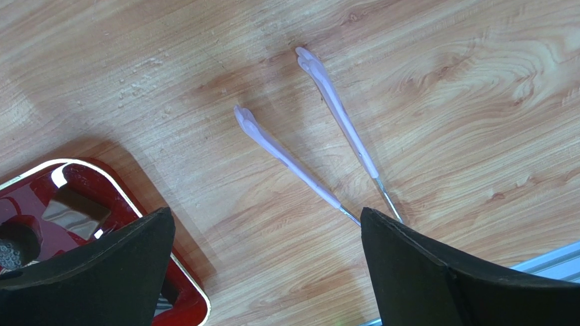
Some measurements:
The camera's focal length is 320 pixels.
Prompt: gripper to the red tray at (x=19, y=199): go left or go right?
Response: Left.

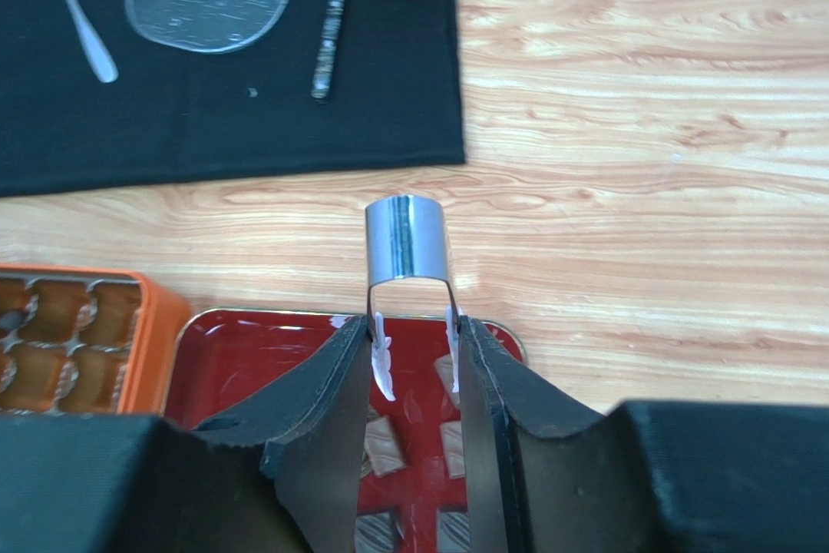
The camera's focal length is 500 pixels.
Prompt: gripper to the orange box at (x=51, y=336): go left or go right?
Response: Left.

